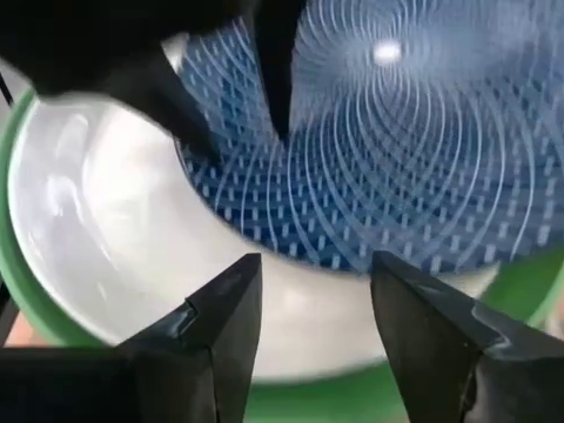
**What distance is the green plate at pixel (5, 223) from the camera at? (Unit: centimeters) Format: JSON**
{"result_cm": 16.2}

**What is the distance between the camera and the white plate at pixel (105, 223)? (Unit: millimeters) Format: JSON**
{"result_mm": 189}

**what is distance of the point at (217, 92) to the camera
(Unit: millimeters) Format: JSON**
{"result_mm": 194}

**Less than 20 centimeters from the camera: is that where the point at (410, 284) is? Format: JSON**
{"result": true}

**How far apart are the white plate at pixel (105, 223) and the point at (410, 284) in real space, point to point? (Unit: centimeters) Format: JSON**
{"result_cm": 15.8}

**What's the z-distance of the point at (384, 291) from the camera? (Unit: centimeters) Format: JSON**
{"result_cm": 9.4}

